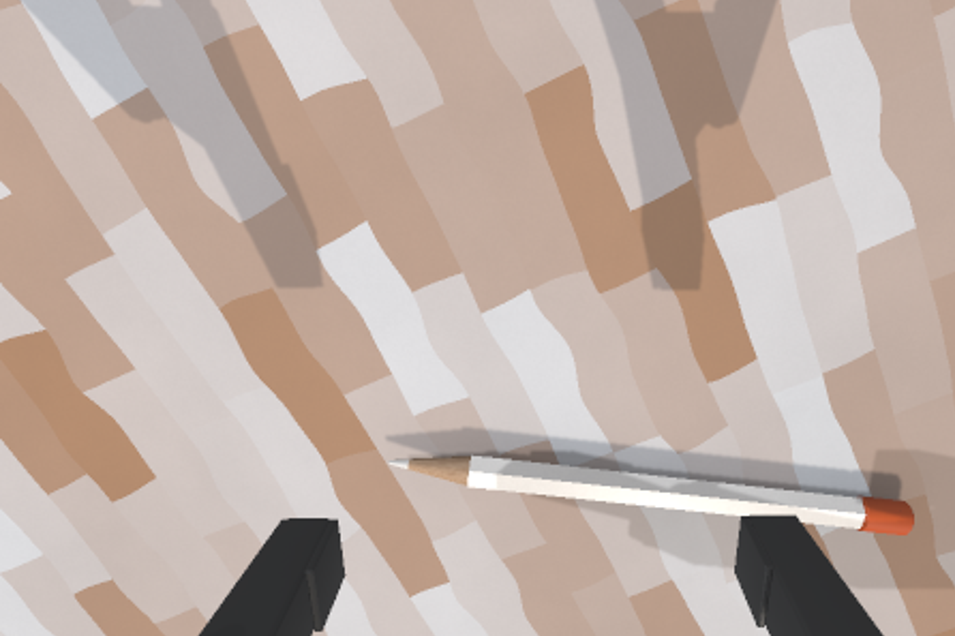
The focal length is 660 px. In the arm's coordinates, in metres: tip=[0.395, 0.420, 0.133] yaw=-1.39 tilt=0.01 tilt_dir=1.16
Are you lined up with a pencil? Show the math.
Pencil: at (667, 491)
Where the gripper would land: (541, 433)
Error right in the image ≈ 0.033 m
Error up in the image ≈ -0.013 m
Image right, in the arm's axes = (cos(yaw), sin(yaw)) = (cos(-1.39), sin(-1.39)) = (0.180, -0.984)
Image up, in the arm's axes = (-sin(yaw), cos(yaw)) = (0.984, 0.180)
Move = error right × image right + error up × image up = 0.033 × (0.180, -0.984) + (-0.013) × (0.984, 0.180) = (-0.007, -0.035) m
Target = tip + move = (0.395, 0.420) + (-0.007, -0.035) = (0.388, 0.385) m
Distance to move = √((-0.007)² + (-0.035)²) = 0.036 m
Lined up (within 0.02 m)? 0.036 ≥ 0.02, so no
